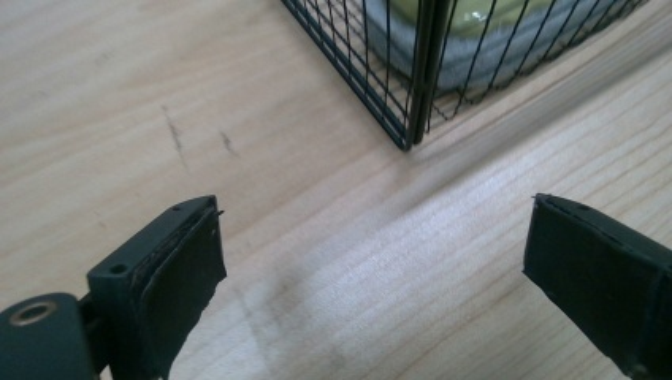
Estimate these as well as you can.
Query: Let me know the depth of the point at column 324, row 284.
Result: ~12.6 cm.
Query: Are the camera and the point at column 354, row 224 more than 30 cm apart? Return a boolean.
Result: False
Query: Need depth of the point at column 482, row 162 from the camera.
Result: ~13.8 cm.
